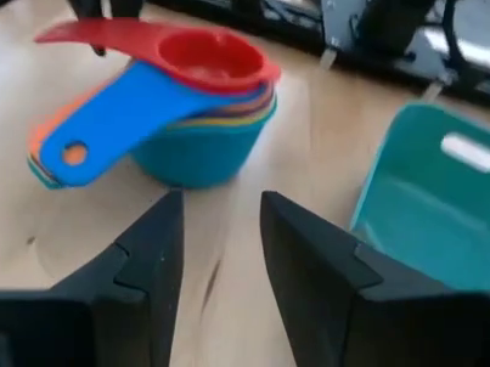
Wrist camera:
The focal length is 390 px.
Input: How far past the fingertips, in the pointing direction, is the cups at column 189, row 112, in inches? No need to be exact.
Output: 3 inches from the fingertips.
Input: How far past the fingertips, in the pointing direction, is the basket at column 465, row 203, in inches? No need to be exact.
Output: 5 inches from the fingertips.
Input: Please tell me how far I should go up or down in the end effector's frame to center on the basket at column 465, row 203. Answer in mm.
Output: The gripper should go 68 millimeters down.
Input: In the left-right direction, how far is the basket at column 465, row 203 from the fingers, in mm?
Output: Around 170 millimeters to the right.
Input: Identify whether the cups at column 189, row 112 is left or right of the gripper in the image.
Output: Going by the photo, left.
